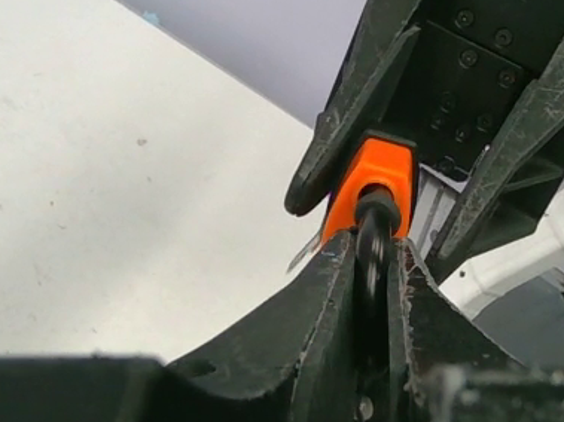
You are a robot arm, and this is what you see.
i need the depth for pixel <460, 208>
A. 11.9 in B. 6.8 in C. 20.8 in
B

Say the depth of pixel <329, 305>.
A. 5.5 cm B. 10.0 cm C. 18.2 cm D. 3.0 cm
B

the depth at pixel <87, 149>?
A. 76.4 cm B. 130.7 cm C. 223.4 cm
A

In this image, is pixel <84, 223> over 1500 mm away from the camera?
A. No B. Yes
A

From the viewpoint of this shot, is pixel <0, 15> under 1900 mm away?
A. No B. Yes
B

